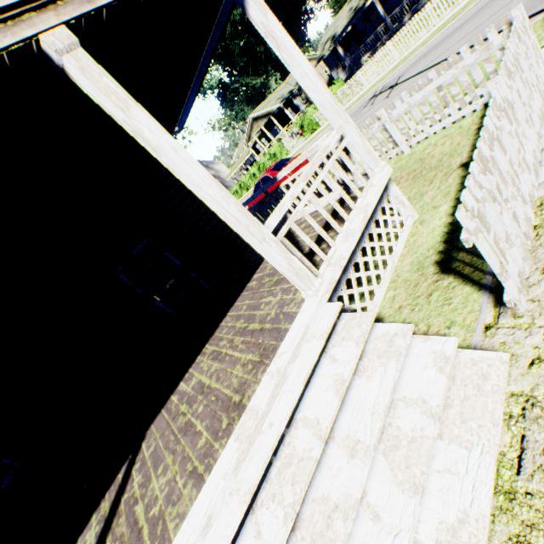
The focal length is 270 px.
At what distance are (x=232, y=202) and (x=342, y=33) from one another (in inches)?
1429

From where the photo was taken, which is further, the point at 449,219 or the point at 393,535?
the point at 449,219

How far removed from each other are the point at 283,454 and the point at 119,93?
3.56 metres

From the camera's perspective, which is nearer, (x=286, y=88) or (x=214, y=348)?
(x=214, y=348)

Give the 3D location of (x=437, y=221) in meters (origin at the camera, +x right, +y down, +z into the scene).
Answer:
(2.61, -0.80, 4.29)

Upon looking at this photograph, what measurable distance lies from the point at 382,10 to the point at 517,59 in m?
32.0

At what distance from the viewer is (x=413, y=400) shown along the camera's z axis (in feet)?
7.65

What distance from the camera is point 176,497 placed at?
2789 millimetres

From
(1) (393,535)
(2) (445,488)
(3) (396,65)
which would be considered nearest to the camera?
(1) (393,535)

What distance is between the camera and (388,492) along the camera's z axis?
6.63 feet

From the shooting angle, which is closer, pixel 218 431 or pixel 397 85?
pixel 218 431

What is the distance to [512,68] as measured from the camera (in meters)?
3.45

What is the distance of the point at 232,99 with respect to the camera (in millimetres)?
68500

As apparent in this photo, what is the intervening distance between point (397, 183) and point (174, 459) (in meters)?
6.57

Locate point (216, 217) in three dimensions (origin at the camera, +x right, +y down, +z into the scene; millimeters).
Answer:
(-1679, -1653, 8203)

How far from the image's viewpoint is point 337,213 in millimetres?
4809

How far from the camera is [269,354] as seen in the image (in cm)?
331

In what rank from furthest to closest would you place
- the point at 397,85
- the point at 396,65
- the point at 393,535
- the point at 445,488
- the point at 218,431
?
1. the point at 396,65
2. the point at 397,85
3. the point at 218,431
4. the point at 445,488
5. the point at 393,535

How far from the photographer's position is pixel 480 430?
2.04 meters

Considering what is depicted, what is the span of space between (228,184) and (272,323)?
67101 mm

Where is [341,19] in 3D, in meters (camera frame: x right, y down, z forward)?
(8.65, -31.58, 33.97)

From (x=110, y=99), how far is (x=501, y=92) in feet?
13.4

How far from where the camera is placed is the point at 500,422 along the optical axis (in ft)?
6.57
